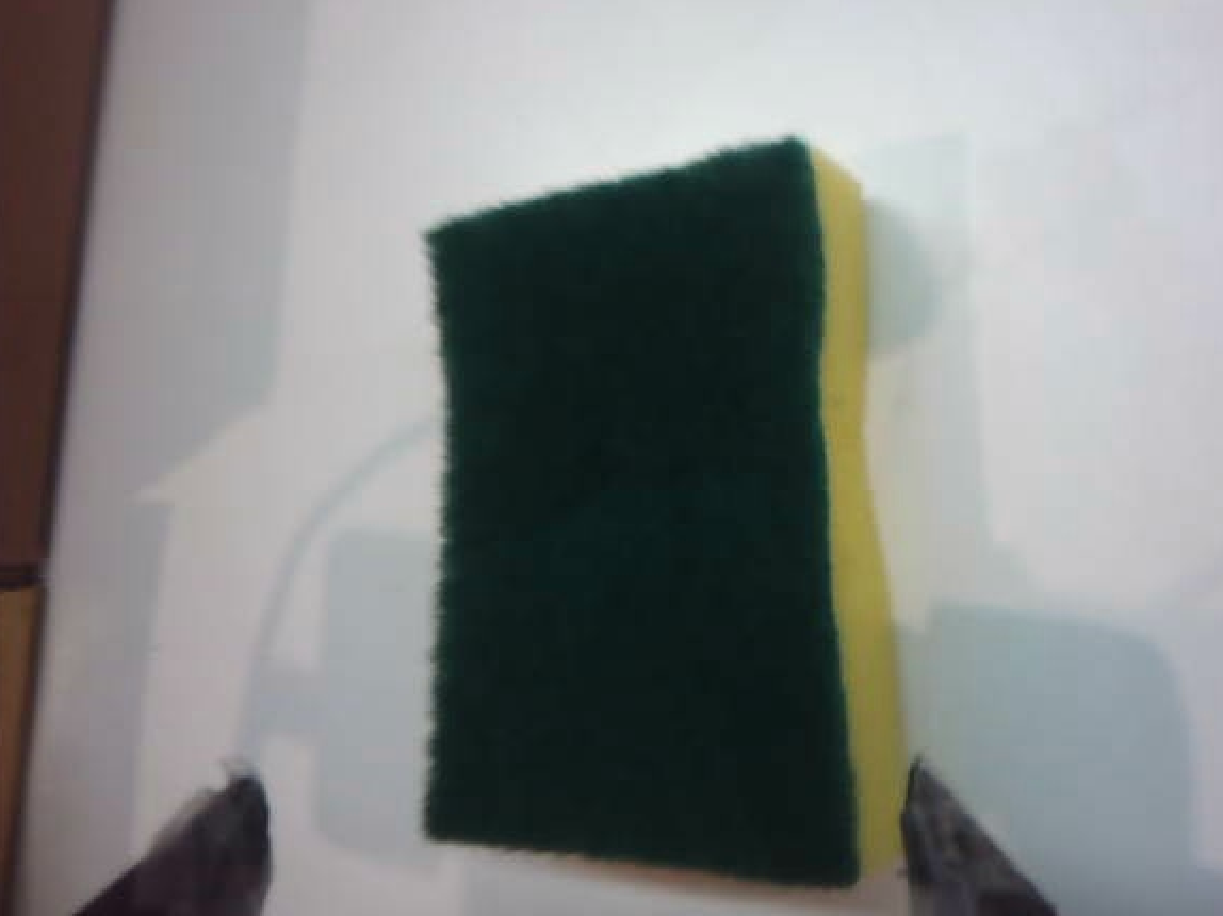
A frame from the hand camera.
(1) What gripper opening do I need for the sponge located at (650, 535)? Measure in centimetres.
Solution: 7.2 centimetres
